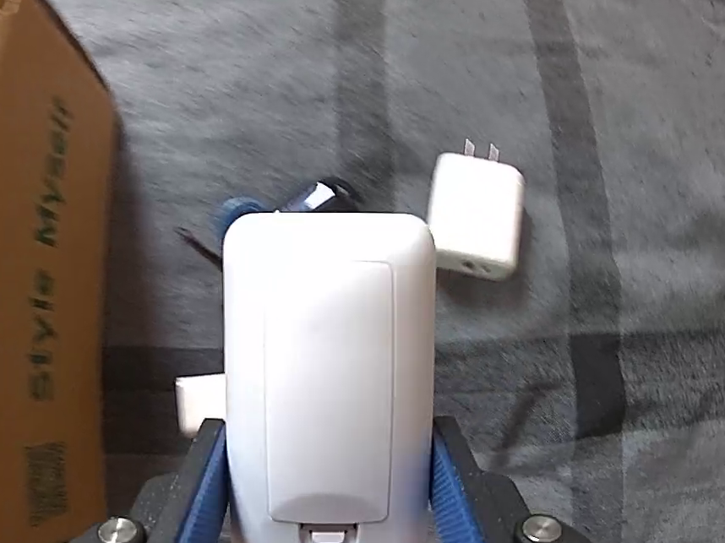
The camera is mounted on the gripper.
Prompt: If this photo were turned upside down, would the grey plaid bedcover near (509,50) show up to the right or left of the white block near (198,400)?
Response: Left.

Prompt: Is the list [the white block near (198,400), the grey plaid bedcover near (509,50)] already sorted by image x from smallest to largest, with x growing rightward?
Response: Yes.

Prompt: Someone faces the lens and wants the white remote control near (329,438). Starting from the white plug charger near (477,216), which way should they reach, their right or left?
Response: Right.

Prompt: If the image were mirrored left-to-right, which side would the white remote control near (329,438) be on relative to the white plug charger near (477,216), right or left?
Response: Right.

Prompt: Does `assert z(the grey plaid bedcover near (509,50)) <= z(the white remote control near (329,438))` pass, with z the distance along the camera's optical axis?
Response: No.

